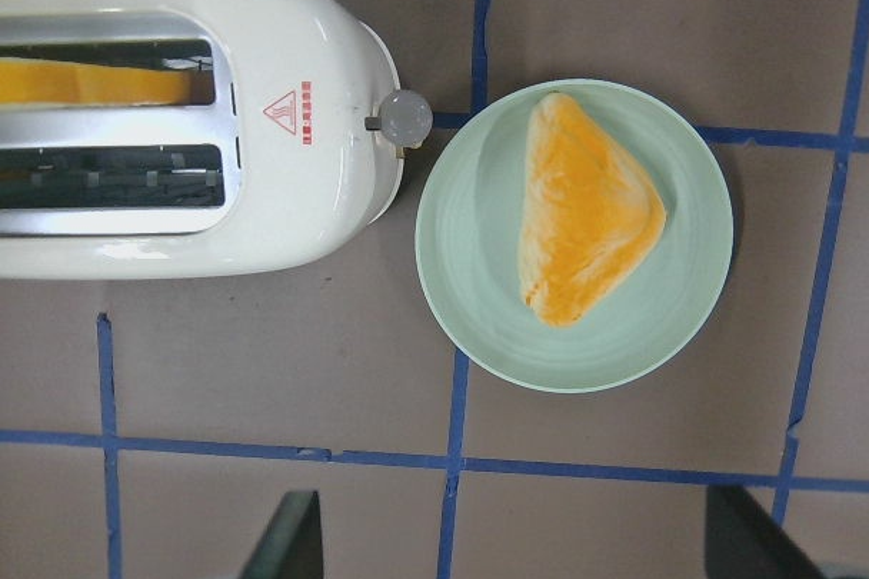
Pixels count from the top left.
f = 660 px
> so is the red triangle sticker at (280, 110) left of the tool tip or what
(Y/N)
Y.
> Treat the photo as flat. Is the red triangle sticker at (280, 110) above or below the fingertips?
Above.
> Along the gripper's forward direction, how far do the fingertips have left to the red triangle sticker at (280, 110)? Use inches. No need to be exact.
5 inches.
